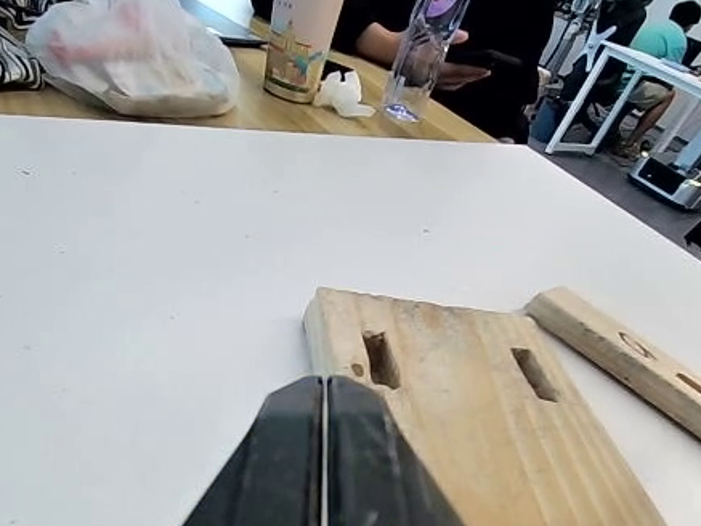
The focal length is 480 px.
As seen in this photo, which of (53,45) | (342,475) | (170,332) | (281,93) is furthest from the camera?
(281,93)

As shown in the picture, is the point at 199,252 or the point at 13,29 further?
the point at 13,29

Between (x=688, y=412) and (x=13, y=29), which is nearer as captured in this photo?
(x=688, y=412)

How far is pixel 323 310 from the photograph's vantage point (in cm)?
22.5

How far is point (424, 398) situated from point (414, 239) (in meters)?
0.213

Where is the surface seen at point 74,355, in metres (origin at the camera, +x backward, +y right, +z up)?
(-0.200, -0.121, -0.040)

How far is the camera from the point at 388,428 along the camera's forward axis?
0.071 metres

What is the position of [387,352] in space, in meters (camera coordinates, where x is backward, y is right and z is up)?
(-0.214, 0.016, -0.040)

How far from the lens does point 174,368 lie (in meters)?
0.213

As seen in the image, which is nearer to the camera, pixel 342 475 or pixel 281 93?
pixel 342 475

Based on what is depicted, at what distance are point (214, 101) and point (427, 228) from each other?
0.786ft

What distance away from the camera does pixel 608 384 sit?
0.312m

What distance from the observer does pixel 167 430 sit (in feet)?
0.607

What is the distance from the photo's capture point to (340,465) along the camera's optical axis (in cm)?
6.4

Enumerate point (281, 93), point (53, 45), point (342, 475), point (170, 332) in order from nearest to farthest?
point (342, 475)
point (170, 332)
point (53, 45)
point (281, 93)

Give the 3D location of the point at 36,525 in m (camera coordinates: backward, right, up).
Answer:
(-0.141, -0.103, -0.085)

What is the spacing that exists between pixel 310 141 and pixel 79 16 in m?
0.211

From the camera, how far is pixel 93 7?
1.382 ft

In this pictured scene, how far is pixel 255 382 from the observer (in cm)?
22.2

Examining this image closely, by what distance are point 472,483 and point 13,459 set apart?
164mm

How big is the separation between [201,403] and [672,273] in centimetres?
50.2

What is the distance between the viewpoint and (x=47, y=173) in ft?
0.988

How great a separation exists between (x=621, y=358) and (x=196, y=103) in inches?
15.95
